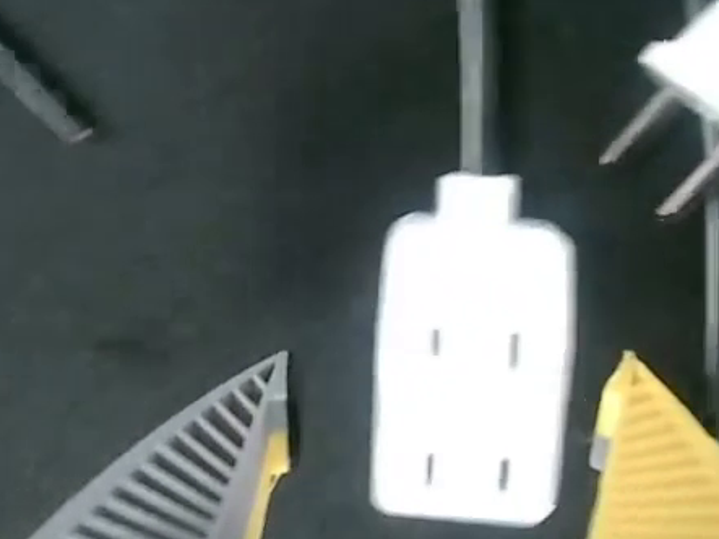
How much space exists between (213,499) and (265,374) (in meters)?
0.027

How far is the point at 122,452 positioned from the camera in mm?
149

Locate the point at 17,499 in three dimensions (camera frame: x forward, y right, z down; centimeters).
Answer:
(15.3, -7.2, 4.8)

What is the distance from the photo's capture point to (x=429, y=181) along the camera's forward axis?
131 mm

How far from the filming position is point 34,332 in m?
0.143

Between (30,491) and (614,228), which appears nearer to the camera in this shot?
(614,228)

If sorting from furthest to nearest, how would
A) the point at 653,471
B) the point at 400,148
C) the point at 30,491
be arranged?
the point at 30,491
the point at 400,148
the point at 653,471

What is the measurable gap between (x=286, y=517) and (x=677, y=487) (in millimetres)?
79

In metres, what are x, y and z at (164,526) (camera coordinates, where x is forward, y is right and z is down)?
(0.090, -0.024, 0.031)

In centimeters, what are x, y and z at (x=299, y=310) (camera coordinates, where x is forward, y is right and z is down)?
(13.9, -1.1, 0.8)

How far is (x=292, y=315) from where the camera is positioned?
13.9 centimetres

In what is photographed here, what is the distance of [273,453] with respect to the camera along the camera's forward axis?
11.3 centimetres

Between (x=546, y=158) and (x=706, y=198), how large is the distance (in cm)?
2.8

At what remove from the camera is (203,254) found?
0.137m

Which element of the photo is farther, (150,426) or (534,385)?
(150,426)

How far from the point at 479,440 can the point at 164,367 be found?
0.062m

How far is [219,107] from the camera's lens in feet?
0.426

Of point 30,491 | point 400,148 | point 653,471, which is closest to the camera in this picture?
point 653,471

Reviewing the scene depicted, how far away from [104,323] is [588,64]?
0.327 feet

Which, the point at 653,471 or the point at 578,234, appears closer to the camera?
the point at 653,471

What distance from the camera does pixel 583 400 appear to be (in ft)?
0.459

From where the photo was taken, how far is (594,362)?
0.453ft

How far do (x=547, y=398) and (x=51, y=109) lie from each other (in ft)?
0.326
